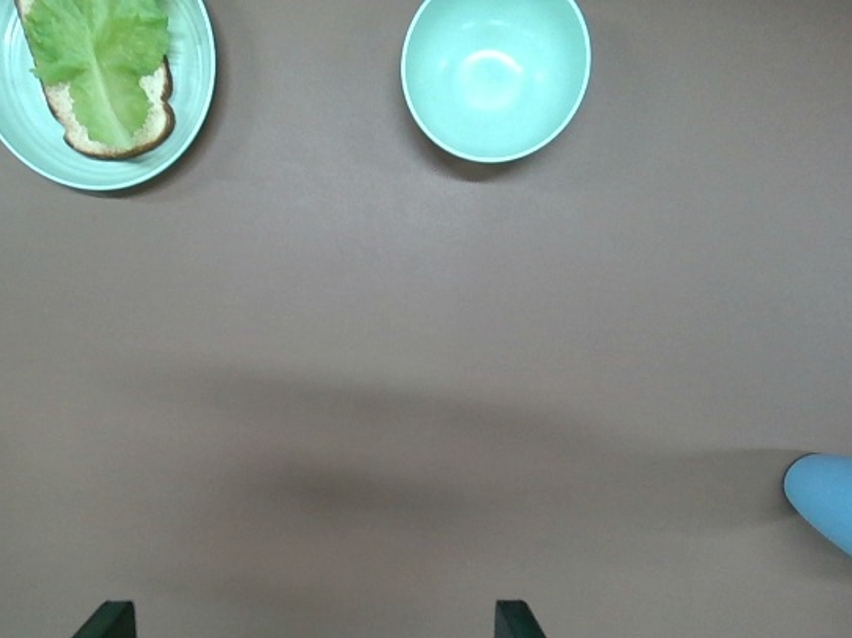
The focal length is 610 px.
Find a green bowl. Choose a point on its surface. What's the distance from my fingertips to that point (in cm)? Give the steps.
Where the fingertips would meet: pixel (317, 614), depth ≈ 16.4 cm
Green bowl: pixel (495, 76), depth ≈ 47.8 cm
Ahead = object depth - fingertip depth = 47.8 - 16.4 = 31.4 cm
Right of the fingertips ≈ 12.1 cm
Down from the fingertips ≈ -30.5 cm
Total distance = √(ahead² + right² + down²) = √(31.4² + 12.1² + (-30.5)²) = 45.4 cm
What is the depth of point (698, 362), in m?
0.52
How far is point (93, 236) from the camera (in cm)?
52.6
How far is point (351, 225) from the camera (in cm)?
51.4
